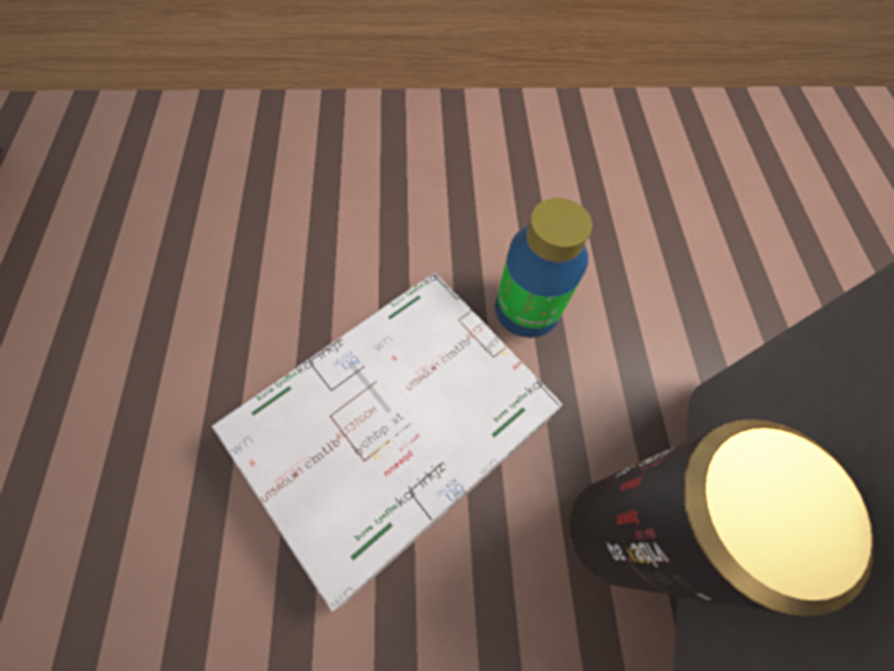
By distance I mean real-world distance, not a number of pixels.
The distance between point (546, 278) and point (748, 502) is 13.8 cm.
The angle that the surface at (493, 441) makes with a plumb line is 90°.
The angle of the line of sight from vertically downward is 25°.
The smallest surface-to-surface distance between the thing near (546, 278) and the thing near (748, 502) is 9.3 cm.
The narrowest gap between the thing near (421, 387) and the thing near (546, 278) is 2.1 cm.
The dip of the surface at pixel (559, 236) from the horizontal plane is 1°.
